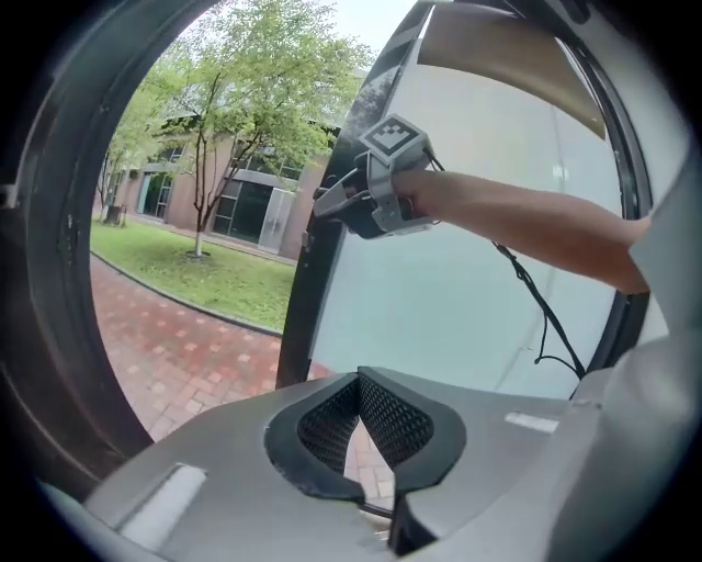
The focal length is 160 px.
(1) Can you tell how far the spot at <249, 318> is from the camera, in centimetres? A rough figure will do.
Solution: ~170 centimetres.
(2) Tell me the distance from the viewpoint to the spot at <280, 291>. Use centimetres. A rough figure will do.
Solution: ~278 centimetres.
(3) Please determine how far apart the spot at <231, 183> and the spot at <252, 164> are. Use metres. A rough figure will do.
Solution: ~1.20 metres.
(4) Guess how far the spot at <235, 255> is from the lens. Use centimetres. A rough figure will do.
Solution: ~407 centimetres.
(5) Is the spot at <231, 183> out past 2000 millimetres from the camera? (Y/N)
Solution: Y.
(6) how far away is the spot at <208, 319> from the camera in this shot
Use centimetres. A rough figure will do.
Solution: ~142 centimetres.
